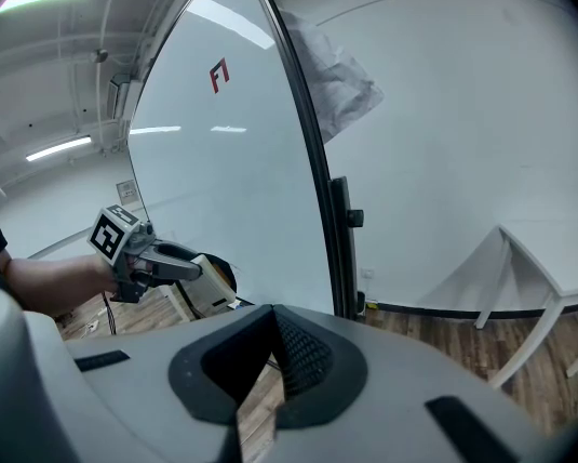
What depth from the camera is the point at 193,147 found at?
330 millimetres

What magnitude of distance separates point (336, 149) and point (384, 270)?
882mm

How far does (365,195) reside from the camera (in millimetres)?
963

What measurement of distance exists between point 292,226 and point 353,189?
85.8 centimetres

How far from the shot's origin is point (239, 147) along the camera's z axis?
0.863ft

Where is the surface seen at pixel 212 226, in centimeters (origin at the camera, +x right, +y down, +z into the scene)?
(-21.1, -1.3, 41.7)

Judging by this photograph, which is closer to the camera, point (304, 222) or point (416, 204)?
point (304, 222)

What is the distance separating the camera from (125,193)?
3106 mm

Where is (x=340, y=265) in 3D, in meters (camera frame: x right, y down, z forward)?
(0.076, 0.049, 0.232)

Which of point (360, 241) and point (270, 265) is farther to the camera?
point (360, 241)

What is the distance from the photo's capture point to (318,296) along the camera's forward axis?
304 millimetres

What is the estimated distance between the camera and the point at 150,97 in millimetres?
363

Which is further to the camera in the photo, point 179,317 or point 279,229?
point 179,317

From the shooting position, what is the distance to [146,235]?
0.732 feet

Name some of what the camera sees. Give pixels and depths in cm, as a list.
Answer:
- eraser (209, 289): 26.8 cm

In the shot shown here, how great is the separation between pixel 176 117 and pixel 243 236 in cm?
37.8

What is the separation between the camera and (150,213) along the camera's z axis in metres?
0.810

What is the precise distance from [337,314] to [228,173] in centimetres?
34.6
